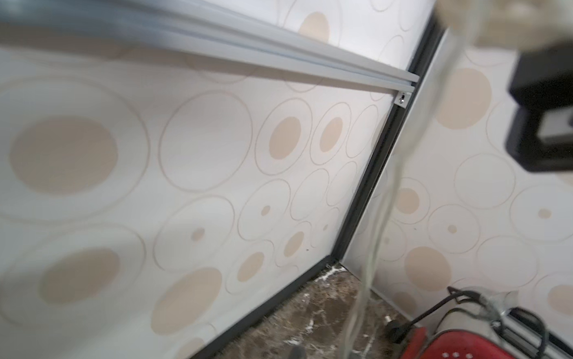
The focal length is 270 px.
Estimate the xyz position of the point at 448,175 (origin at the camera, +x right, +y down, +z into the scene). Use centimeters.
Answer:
(34.1, -0.8, 53.9)

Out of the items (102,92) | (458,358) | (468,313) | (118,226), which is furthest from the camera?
(468,313)

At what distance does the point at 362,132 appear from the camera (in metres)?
0.53

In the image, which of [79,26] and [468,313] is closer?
[79,26]

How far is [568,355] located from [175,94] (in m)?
0.58

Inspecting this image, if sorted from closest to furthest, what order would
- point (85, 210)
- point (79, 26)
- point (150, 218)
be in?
point (79, 26) < point (85, 210) < point (150, 218)

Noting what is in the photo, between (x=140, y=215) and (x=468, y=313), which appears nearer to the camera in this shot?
(x=140, y=215)

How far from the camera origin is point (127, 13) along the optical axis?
0.17 meters

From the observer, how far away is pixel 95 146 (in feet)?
0.72

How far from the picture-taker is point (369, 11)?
0.37 metres

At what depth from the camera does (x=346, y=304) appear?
0.57 m

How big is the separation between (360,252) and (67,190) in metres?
0.63

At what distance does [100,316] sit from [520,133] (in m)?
0.37

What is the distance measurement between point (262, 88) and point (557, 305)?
631 mm

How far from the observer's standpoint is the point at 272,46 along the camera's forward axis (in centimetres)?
24.4

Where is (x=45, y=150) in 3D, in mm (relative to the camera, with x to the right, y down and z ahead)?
(-154, -17, 201)

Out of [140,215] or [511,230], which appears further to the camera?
[511,230]

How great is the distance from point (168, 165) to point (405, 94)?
18.36 inches

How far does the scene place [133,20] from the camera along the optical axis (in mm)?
170

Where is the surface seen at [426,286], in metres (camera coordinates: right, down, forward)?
(0.336, 0.239, 0.602)

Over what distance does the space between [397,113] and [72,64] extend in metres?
0.53

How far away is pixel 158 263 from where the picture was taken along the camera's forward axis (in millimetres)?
320

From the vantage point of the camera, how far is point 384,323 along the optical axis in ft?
1.79
